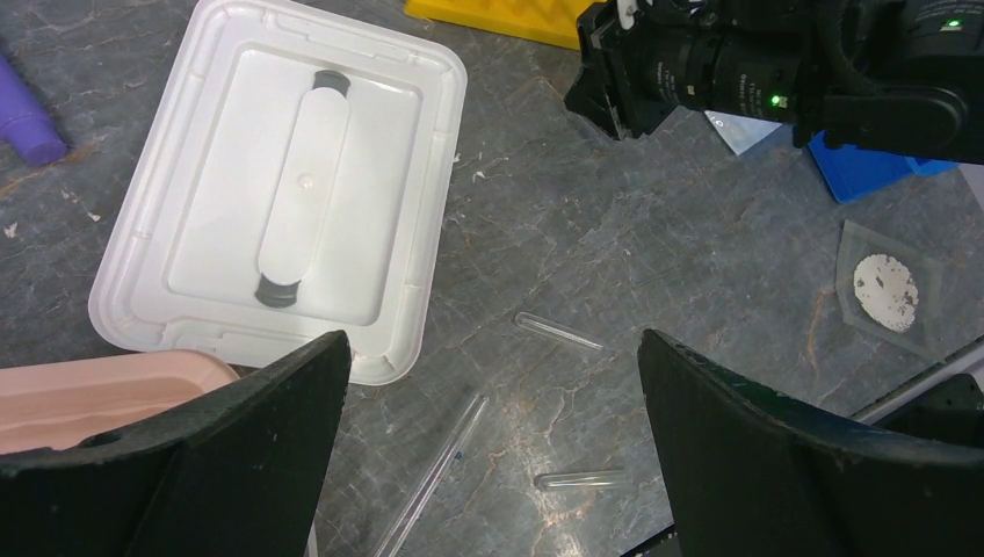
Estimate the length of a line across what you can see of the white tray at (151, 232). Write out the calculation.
Actual size: about 22.3 cm
Opposite edges: (139, 163), (442, 217)
Apparent size = sqrt((442 - 139)^2 + (217 - 163)^2) = 308 px
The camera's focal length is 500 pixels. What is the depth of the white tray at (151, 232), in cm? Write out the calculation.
Depth = focal length * actual size / apparent size = 500 * 22.3 / 308 = 36.2 cm
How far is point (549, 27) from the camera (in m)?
0.474
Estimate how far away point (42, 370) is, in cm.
20.4
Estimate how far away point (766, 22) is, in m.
0.254
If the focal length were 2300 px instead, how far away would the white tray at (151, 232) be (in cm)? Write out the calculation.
Depth = focal length * actual size / apparent size = 2300 * 22.3 / 308 = 166.5 cm
